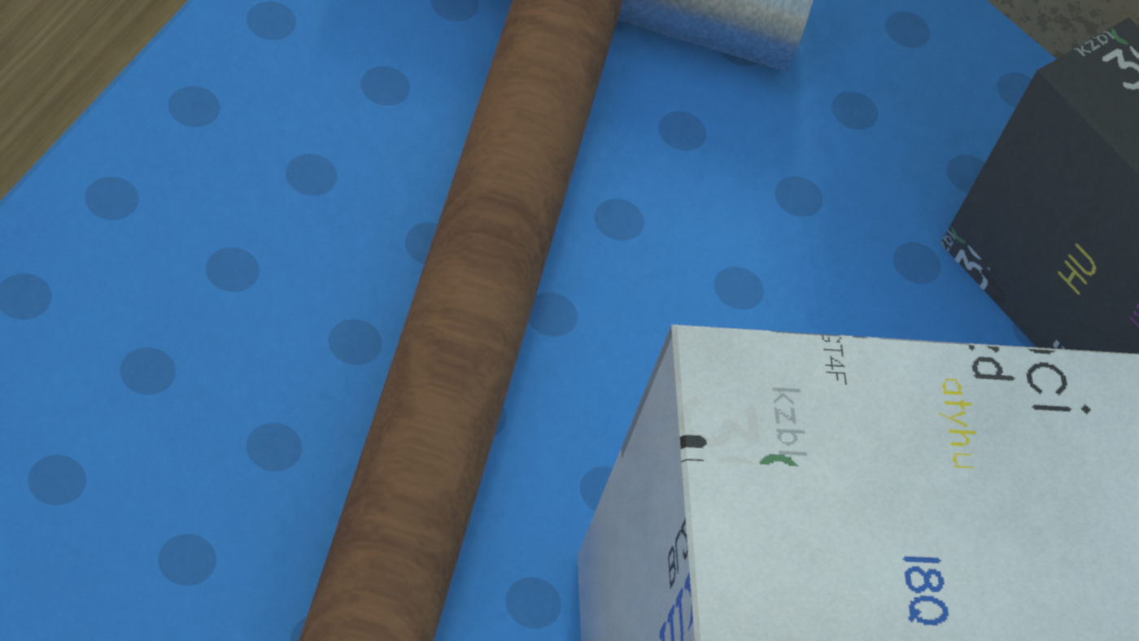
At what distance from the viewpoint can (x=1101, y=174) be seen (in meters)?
0.48

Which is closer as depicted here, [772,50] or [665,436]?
[665,436]

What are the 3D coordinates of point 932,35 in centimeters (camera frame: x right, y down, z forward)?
(9.1, -7.1, 57.7)

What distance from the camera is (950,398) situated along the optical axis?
0.41m

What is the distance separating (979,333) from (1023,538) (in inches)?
5.60

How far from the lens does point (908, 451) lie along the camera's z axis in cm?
39.8

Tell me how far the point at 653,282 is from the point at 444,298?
0.201ft

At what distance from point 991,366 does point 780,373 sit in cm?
3.9

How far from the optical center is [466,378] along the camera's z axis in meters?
0.47

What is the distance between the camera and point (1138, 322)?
498mm

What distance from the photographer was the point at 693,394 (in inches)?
15.61

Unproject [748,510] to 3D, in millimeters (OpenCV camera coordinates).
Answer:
(30, 32, 386)

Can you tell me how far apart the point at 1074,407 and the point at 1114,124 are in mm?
94

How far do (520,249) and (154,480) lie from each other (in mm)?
90

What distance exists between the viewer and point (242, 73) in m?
0.53

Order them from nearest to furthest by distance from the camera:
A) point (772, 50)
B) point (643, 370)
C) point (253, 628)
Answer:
point (253, 628)
point (643, 370)
point (772, 50)

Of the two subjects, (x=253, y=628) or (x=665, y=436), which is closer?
(x=665, y=436)

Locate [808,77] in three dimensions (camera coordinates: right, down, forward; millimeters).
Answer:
(58, -59, 562)

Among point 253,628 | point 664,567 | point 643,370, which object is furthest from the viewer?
point 643,370

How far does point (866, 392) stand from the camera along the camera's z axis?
0.40 metres

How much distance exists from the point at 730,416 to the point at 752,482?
0.51 inches

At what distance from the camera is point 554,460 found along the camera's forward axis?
0.49m
